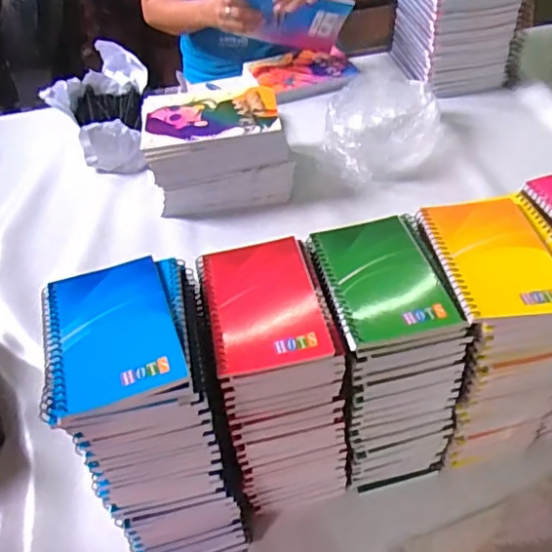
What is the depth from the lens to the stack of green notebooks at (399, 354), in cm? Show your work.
Edge pixels: (376, 219), (421, 474)
Physical size parallel to the image plane ~ 23.4 cm
Apparent size = sqrt((421 - 376)**2 + (474 - 219)**2) = 259 px
Focal length ~ 580 px
Distance = focal length * physical size / apparent size = 580 * 23.4 / 259 = 52.4 cm
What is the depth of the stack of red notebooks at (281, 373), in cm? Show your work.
Edge pixels: (254, 244), (309, 501)
Physical size parallel to the image plane ~ 23.0 cm
Apparent size = sqrt((309 - 254)**2 + (501 - 244)**2) = 263 px
Distance = focal length * physical size / apparent size = 580 * 23.0 / 263 = 50.7 cm
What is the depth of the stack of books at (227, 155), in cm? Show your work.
Edge pixels: (141, 146), (289, 146)
Physical size parallel to the image plane ~ 23.2 cm
Apparent size = 289 - 141 = 148 px
Distance = focal length * physical size / apparent size = 580 * 23.2 / 148 = 90.9 cm
